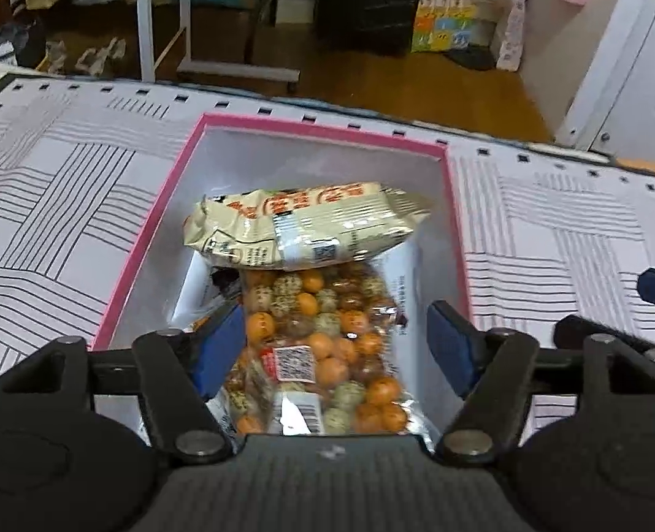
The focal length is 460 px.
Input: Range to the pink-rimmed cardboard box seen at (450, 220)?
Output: 32 cm.
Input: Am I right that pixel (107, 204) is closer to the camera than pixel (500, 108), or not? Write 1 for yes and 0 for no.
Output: 1
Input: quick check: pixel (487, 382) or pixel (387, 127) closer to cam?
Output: Pixel (487, 382).
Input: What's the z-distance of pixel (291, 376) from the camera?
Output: 23 cm.
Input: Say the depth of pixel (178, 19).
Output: 119 cm.
